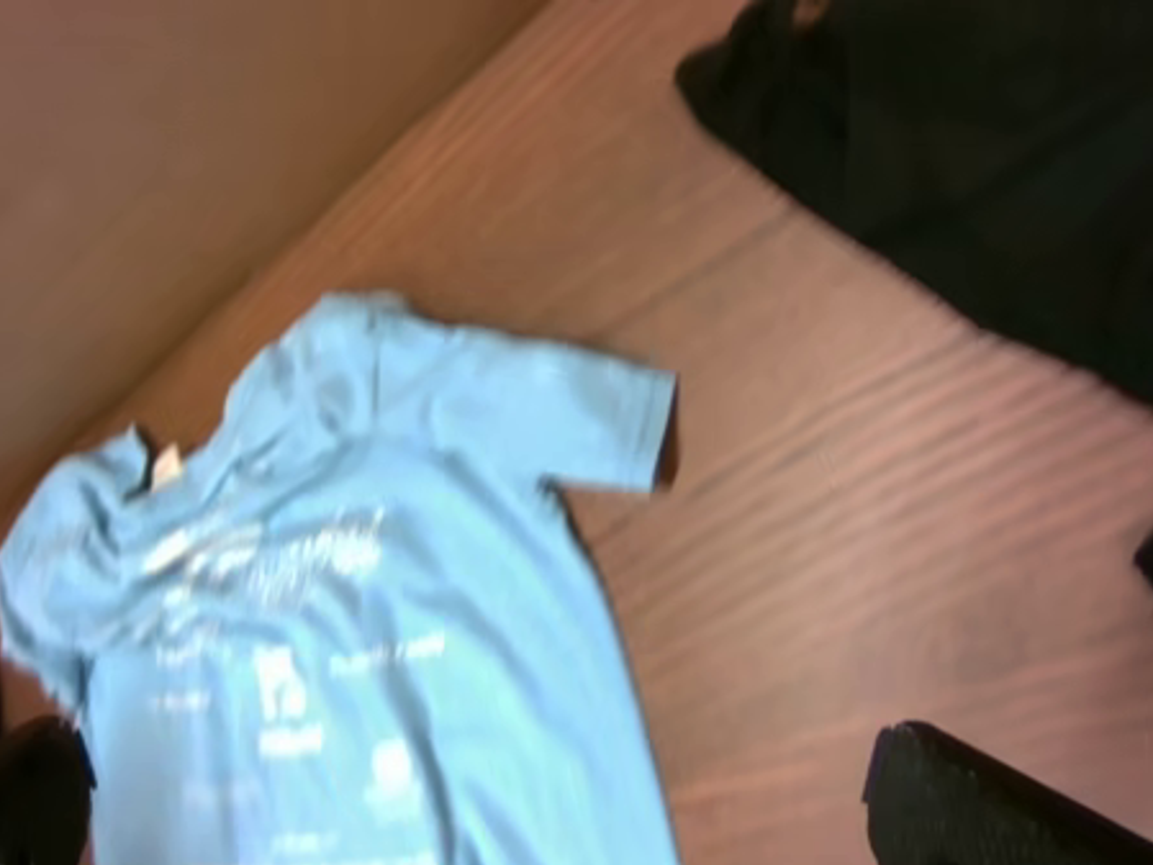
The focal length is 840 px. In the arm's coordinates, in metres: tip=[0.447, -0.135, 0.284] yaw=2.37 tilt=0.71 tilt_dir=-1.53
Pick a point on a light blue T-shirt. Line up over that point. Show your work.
Light blue T-shirt: pixel (306, 619)
Going straight down, the gripper lands at: (854, 566)
Gap right in the picture ≈ -0.310 m
Gap up in the picture ≈ -0.049 m
Picture right, in the arm's axes = (cos(yaw), sin(yaw)) = (cos(2.37), sin(2.37)) = (-0.717, 0.697)
Picture up, in the arm's axes = (-sin(yaw), cos(yaw)) = (-0.697, -0.717)
Move = gap right × picture right + gap up × picture up = -0.310 × (-0.717, 0.697) + (-0.049) × (-0.697, -0.717) = (0.256, -0.181) m
Goal = tip + move = (0.447, -0.135) + (0.256, -0.181) = (0.703, -0.316) m
Distance to move = √(0.256² + (-0.181)²) = 0.314 m
Already lined up (within 0.02 m)? 0.314 ≥ 0.02, so no
